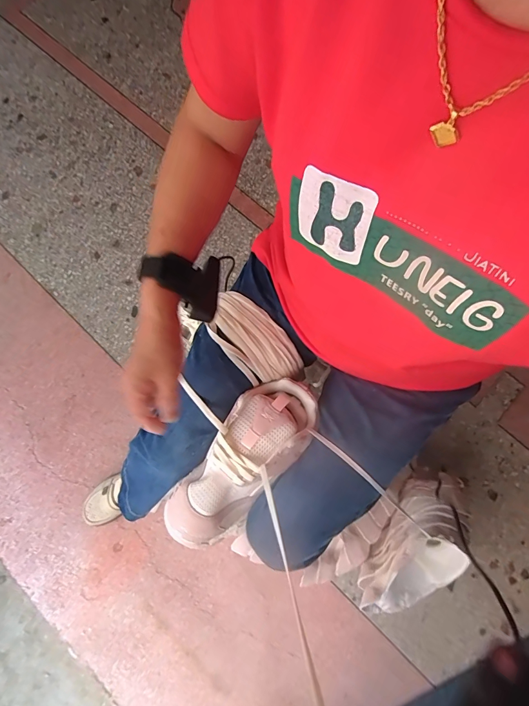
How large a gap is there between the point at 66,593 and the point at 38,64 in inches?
71.86

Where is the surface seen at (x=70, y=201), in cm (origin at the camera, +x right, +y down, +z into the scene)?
(-60.4, -47.3, 113.7)

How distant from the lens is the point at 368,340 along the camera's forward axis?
353 millimetres

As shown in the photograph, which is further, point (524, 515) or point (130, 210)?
point (130, 210)

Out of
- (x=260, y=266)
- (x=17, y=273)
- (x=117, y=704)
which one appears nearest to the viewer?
(x=260, y=266)

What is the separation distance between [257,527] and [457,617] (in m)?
0.645

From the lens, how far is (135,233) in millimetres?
1074

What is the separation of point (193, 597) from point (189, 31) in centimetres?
98.3

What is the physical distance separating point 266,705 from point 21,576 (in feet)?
2.089

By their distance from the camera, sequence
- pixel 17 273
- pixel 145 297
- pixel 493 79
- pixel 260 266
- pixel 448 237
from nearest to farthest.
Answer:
pixel 493 79, pixel 448 237, pixel 145 297, pixel 260 266, pixel 17 273

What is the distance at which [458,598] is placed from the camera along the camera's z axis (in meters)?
0.798

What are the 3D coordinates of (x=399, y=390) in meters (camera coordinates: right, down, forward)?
(0.170, 0.048, 0.460)

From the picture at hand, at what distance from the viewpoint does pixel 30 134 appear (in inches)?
50.14

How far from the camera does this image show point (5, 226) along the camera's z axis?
1127mm

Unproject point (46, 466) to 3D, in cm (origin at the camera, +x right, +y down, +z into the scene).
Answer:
(-55.3, 28.9, 92.7)

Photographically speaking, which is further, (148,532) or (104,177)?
(104,177)

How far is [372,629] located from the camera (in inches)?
31.63

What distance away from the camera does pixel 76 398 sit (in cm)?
95.2

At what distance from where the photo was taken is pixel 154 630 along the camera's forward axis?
82.8 centimetres

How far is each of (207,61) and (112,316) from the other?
32.13 inches

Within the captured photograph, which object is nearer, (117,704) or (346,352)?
(346,352)

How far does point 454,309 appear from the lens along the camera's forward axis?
0.237 m

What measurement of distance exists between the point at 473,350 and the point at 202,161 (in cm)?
30.2
